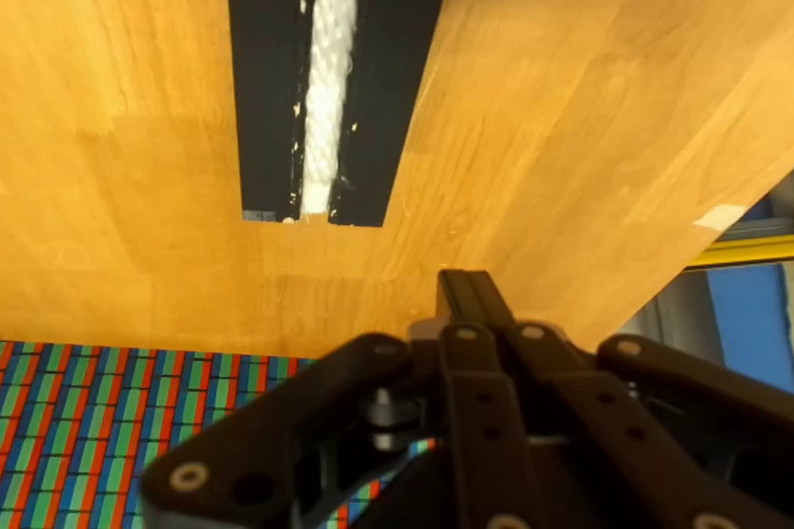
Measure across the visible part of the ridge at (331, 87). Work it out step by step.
Physical size ≈ 1.4 cm
Edges: (308, 85), (346, 89)
Size in the image = √((346 − 308)² + (89 − 85)²) = 38 px
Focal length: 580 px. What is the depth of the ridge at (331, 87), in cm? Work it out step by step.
Depth = focal length × physical size / size in the image = 580 × 1.4 / 38 = 21.4 cm
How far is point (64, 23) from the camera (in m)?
0.256
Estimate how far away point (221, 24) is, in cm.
25.6
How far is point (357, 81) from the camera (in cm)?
20.9
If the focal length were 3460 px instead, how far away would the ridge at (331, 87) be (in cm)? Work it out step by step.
Depth = focal length × physical size / size in the image = 3460 × 1.4 / 38 = 127.5 cm
